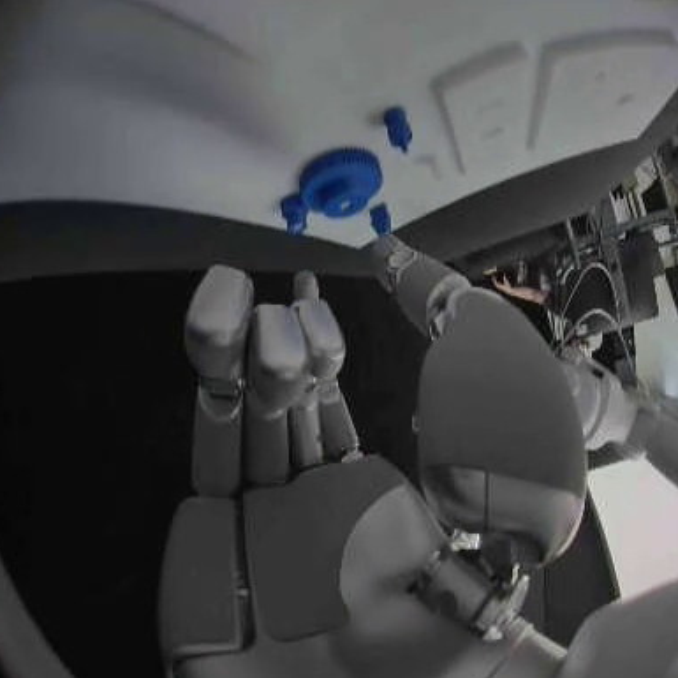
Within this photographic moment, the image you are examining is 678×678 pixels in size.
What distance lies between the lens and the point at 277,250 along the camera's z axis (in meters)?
0.283

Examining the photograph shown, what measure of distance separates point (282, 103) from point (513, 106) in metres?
0.137

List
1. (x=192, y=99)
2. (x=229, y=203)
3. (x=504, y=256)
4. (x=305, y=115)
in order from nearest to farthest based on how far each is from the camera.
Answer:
(x=192, y=99) → (x=305, y=115) → (x=229, y=203) → (x=504, y=256)

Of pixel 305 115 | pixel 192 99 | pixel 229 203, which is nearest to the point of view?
pixel 192 99

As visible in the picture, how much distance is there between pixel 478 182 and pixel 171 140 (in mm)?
258

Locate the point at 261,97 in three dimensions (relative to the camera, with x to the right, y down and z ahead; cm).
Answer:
(-3.8, -8.7, 8.4)

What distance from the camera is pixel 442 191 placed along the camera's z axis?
211 millimetres

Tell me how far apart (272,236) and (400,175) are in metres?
0.140

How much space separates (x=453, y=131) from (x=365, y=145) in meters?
0.058

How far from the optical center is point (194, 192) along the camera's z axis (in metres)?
0.128

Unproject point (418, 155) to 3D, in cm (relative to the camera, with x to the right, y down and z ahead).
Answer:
(5.8, -11.0, 15.0)

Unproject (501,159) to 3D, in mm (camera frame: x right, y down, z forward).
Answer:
(140, -126, 152)

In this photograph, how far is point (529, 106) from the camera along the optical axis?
9.0 centimetres

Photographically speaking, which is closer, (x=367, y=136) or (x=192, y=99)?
(x=192, y=99)

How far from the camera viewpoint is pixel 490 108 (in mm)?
95

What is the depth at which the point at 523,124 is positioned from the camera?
10.6 centimetres

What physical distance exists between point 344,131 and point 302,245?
0.579 ft

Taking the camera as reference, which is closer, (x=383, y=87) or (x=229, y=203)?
(x=383, y=87)

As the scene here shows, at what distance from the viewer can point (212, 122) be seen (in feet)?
0.283

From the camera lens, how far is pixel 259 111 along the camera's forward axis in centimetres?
9.1

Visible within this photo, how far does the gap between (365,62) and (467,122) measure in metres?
0.076

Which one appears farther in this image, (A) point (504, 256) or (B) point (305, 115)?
(A) point (504, 256)

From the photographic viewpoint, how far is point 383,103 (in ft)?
0.327
